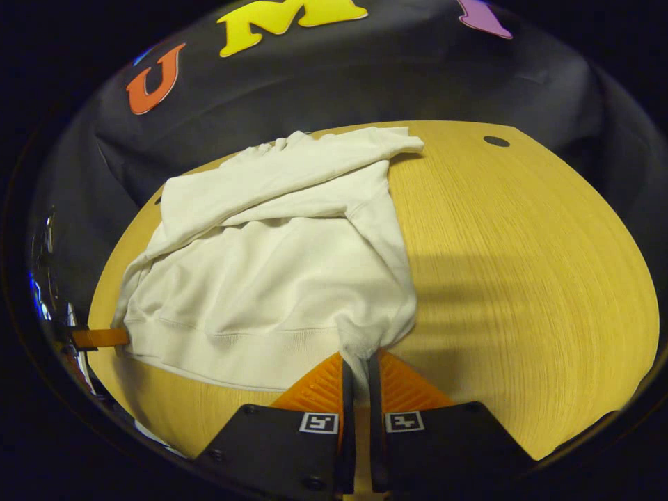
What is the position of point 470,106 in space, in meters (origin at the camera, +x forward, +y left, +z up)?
(0.364, -0.320, 0.419)

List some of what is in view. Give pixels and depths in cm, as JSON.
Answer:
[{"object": "sweatshirt", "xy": [276, 278], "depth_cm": 18.4}, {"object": "table", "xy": [527, 264], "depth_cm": 14.9}]

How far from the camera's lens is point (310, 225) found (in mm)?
219

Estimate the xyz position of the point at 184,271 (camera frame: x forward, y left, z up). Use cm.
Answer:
(21.9, 17.7, -2.6)

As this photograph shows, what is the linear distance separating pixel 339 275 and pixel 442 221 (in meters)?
0.125

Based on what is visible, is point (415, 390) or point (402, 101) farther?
point (402, 101)

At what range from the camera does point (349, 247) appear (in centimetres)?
19.8

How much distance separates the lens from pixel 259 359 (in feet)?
0.481

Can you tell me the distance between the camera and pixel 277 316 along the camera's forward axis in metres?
0.167

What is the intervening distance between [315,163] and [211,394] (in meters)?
0.338

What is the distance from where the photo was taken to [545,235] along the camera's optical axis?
160mm

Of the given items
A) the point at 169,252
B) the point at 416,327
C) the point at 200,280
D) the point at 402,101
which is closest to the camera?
the point at 416,327

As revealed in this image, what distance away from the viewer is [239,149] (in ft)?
1.841

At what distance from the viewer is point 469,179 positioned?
246mm

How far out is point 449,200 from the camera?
22.8 centimetres

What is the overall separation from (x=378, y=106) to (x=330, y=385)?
0.586 m

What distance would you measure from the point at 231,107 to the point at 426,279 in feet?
2.141

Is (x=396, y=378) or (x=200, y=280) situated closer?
(x=396, y=378)
